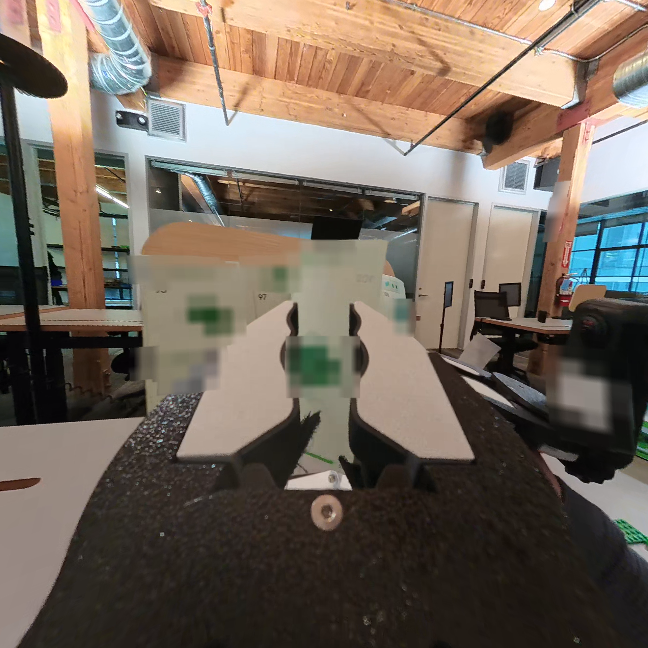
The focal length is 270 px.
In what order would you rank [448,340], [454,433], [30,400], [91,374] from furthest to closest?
1. [448,340]
2. [91,374]
3. [30,400]
4. [454,433]

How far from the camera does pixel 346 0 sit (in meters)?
2.26

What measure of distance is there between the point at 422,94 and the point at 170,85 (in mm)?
3015

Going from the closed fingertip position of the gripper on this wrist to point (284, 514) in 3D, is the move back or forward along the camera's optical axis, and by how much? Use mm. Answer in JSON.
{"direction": "back", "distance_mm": 95}

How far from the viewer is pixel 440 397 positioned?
0.255 feet

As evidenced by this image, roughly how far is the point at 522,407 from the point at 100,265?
2.88 metres

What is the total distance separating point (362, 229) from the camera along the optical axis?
4.09 meters

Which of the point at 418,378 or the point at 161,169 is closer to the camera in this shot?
the point at 418,378

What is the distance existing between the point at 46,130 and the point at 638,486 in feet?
15.62

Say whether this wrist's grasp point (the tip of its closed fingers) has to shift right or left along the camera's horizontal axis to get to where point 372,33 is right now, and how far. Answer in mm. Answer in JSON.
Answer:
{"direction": "right", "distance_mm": 418}

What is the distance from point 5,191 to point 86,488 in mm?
4621

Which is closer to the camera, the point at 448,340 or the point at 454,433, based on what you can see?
the point at 454,433

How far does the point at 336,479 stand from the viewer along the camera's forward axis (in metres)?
0.42

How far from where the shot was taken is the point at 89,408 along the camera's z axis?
205.9 cm

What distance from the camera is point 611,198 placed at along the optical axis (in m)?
3.76

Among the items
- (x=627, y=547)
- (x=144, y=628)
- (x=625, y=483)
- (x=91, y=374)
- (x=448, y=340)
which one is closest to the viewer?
(x=144, y=628)

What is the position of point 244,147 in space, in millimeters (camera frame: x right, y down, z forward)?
(-998, -2209, 3413)

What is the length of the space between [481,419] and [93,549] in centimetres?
8.7

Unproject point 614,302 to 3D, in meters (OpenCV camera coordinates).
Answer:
(0.188, -0.014, 0.176)

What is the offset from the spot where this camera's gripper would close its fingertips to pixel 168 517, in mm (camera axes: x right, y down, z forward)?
(-30, 46, -92)

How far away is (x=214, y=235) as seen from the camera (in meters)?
0.28

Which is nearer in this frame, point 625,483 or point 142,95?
point 625,483

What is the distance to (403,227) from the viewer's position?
4.18 meters

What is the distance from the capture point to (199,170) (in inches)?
136.32

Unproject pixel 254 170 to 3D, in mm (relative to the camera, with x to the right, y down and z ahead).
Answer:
(-886, -1969, 3490)

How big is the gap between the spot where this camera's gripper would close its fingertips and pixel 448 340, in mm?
5052

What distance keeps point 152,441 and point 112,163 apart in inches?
174.25
